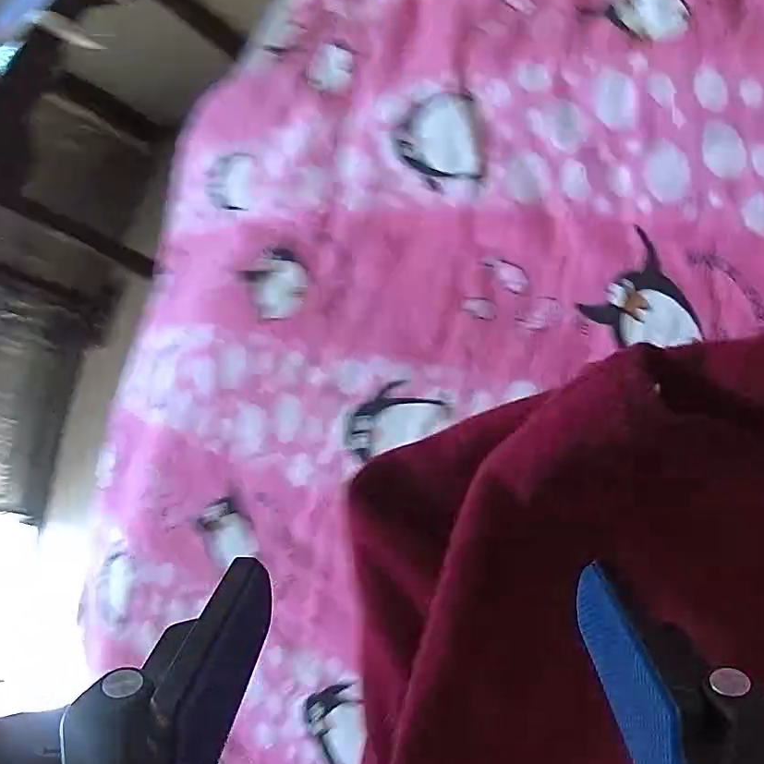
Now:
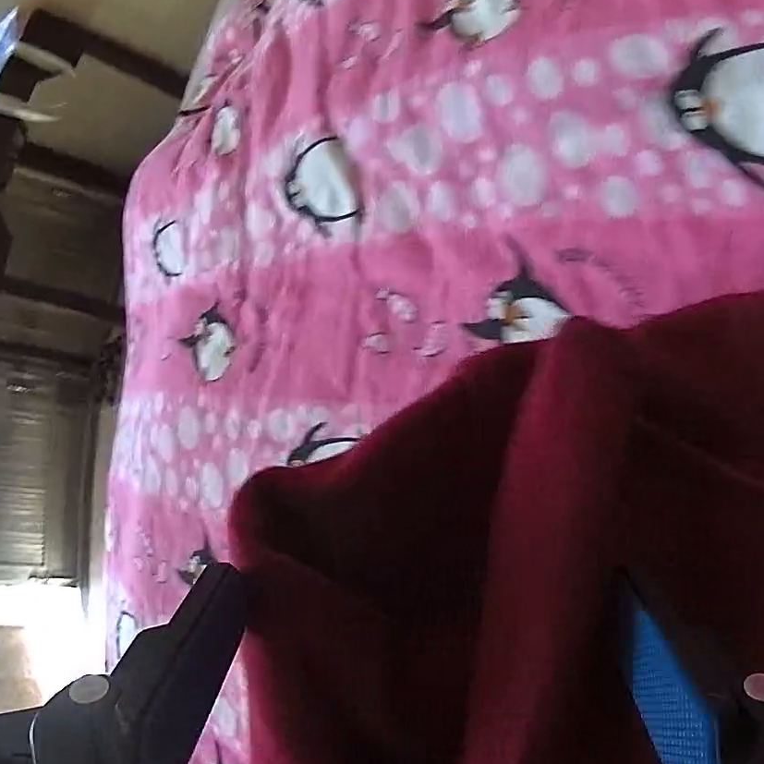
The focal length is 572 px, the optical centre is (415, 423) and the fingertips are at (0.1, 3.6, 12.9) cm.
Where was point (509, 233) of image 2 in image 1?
[642, 225]
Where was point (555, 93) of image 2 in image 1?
[717, 105]
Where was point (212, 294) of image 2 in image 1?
[288, 231]
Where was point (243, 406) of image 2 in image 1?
[306, 351]
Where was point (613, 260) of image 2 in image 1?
[743, 271]
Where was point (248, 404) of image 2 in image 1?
[312, 349]
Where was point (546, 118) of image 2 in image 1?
[701, 126]
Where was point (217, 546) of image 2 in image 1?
[244, 499]
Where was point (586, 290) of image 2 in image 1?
[712, 293]
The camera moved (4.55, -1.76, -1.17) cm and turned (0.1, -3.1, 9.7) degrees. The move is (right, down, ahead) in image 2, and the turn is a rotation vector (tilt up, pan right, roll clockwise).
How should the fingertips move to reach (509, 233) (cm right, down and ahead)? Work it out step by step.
In image 1: (642, 225)
Lens distortion: too large to triangulate
Estimated depth: about 19.3 cm
Right of the camera: about 3.3 cm
Down from the camera: about -6.7 cm
Offset = (right, down, depth) - fingertips = (3.3, -6.7, 19.3) - (0.1, 3.6, 12.9) = (3.2, -10.3, 6.4) cm
Would the fingertips close on that exact spot? no
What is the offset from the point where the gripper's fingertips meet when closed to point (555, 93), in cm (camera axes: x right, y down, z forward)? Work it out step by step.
In image 1: (717, 105)
Lens distortion: too large to triangulate
Estimated depth: about 16.5 cm
Right of the camera: about 4.7 cm
Down from the camera: about -11.1 cm
Offset = (right, down, depth) - fingertips = (4.7, -11.1, 16.5) - (0.1, 3.6, 12.9) = (4.6, -14.7, 3.6) cm
Would the fingertips close on that exact spot? no
